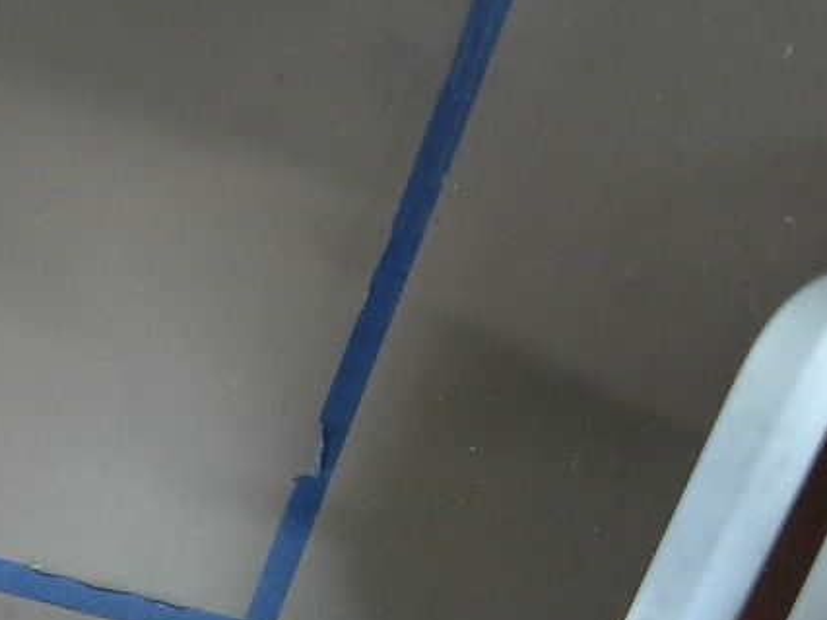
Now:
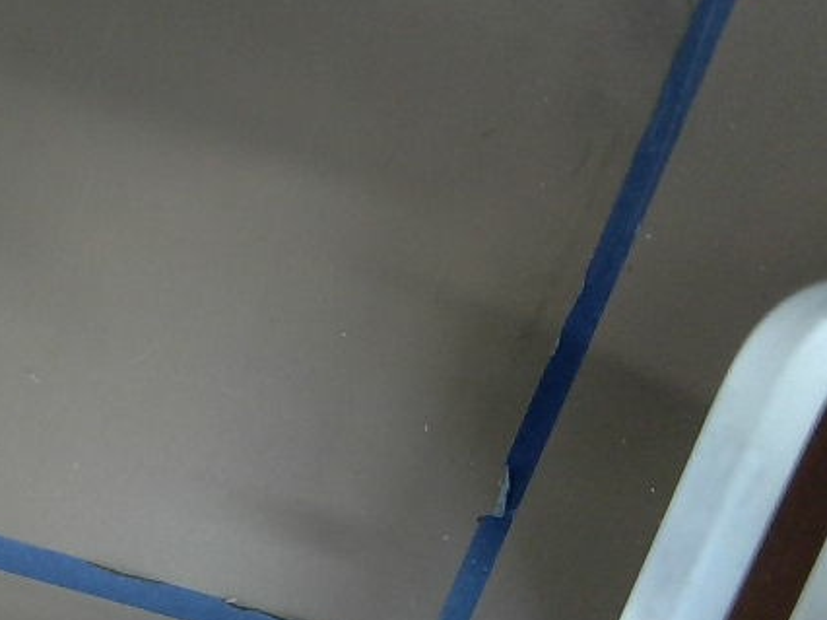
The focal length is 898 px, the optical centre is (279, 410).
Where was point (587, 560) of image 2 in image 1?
[409, 521]
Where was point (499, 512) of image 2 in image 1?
[315, 471]
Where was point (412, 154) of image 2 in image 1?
[206, 98]
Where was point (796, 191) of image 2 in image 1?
[604, 142]
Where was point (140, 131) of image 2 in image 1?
out of view
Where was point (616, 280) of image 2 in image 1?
[424, 232]
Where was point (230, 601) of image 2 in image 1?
[35, 568]
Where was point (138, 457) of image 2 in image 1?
out of view
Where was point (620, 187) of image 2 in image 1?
[424, 136]
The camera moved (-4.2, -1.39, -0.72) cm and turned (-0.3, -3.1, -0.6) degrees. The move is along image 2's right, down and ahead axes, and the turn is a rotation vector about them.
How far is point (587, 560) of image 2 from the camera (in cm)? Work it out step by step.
Same point in image 1: (409, 521)
Lens distortion: small
With the camera's turn undone = (409, 521) rotated by (0.3, 3.1, 0.6) degrees = (458, 519)
Parallax in x = 458 - 587 = -129 px
Pixels from centre = 458 - 279 = 179 px
Depth = (focal length * move right - pixels from centre * move ahead) / parallax = (898 * (-4.2) - 179 * (-0.72)) / (-129) = (-3771.6 - (-128.88)) / (-129) = -3642.72 / (-129) = 28.2 cm
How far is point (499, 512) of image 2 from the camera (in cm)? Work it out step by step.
Same point in image 1: (315, 471)
Lens distortion: small
With the camera's turn undone = (315, 471) rotated by (0.3, 3.1, 0.6) degrees = (363, 467)
Parallax in x = 363 - 499 = -136 px
Pixels from centre = 363 - 279 = 84 px
Depth = (focal length * move right - pixels from centre * move ahead) / parallax = (898 * (-4.2) - 84 * (-0.72)) / (-136) = (-3771.6 - (-60.48)) / (-136) = -3711.12 / (-136) = 27.3 cm
